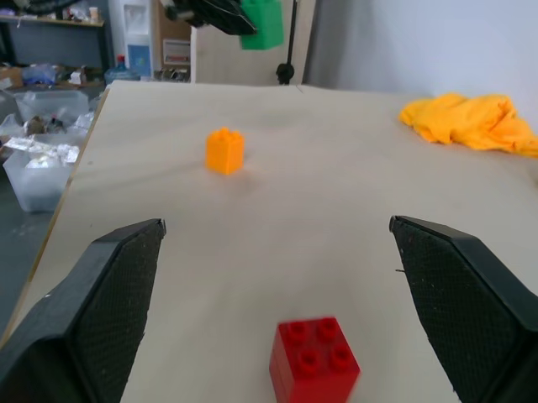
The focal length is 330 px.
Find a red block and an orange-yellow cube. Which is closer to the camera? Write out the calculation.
Red block: pixel (314, 368), depth ≈ 13.9 cm
Orange-yellow cube: pixel (224, 150), depth ≈ 35.8 cm
Compare the depths: 13.9 < 35.8
Closer: red block
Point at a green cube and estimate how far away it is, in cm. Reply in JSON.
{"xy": [264, 13], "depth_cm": 33.2}
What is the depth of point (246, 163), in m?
0.40
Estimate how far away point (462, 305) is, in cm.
7.0
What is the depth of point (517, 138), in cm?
54.8
